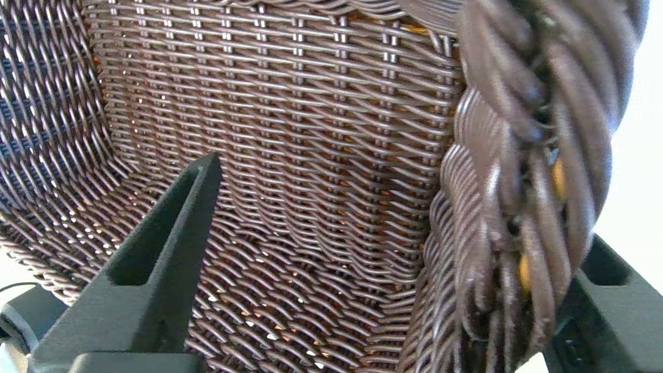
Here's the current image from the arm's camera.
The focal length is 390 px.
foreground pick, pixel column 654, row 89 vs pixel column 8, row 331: Pixel column 654, row 89
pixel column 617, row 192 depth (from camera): 22.3 centimetres
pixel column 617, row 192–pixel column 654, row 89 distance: 5.8 centimetres
